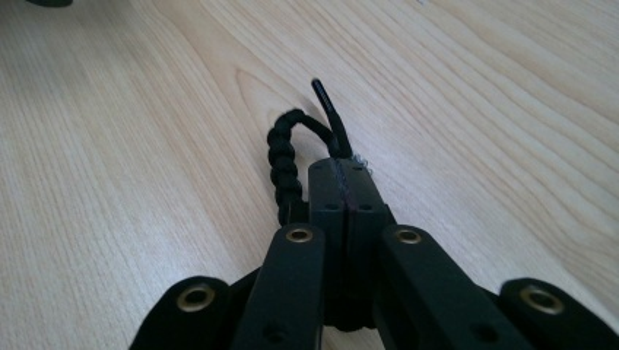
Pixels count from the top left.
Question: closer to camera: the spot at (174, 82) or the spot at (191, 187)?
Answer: spot at (191, 187)

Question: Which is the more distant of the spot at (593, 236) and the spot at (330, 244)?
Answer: spot at (593, 236)

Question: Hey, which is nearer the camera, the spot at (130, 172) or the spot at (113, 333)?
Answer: spot at (113, 333)

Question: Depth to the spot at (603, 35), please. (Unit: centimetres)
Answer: 15.7

